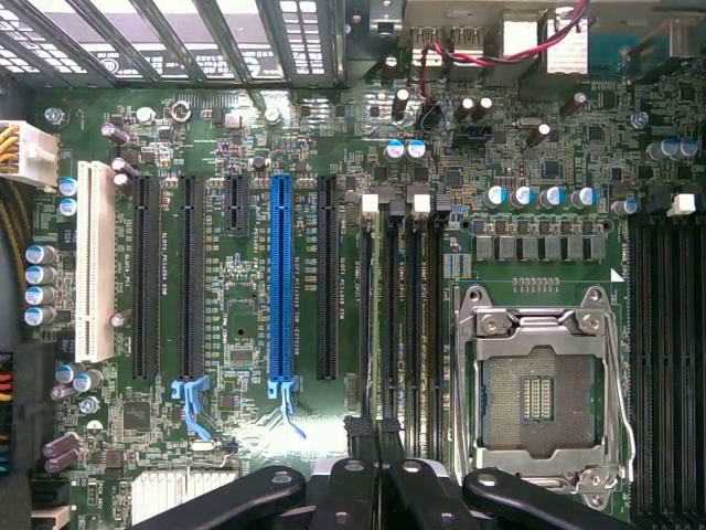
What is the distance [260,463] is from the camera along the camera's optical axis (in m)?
0.198

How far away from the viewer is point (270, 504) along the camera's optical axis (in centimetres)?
8.4

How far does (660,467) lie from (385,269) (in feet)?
0.512

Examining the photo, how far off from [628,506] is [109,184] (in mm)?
279

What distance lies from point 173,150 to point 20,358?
0.358 feet

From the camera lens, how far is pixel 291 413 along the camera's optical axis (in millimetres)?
194

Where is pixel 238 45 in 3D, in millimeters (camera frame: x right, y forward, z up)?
(-44, 167, 87)

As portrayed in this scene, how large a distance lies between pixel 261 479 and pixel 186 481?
0.124 metres

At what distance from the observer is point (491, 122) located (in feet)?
0.665

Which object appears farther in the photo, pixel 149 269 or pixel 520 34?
pixel 149 269

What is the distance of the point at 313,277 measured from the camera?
0.657 feet

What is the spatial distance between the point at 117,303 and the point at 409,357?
136 millimetres

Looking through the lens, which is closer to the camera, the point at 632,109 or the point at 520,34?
the point at 520,34

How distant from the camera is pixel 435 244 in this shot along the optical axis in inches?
7.85

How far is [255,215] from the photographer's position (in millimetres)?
200

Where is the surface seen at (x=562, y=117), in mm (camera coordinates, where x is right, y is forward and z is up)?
(99, 204, 72)

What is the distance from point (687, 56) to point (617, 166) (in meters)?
0.049

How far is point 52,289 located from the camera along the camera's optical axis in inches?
7.69

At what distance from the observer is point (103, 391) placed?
198 millimetres

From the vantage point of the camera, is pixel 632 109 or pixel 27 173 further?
pixel 632 109

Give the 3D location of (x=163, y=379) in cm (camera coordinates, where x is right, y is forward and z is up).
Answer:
(-8.7, 19.8, -5.0)
